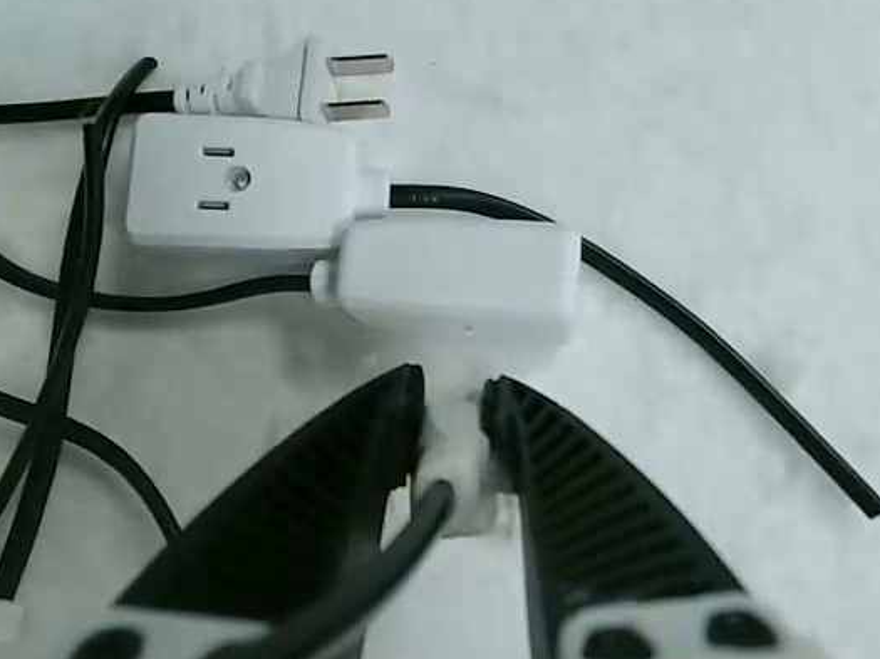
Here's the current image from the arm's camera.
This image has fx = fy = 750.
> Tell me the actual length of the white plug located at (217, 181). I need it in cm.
5.4 centimetres
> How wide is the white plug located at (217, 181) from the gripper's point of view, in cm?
2.9 centimetres
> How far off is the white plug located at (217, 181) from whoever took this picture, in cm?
16.2 centimetres
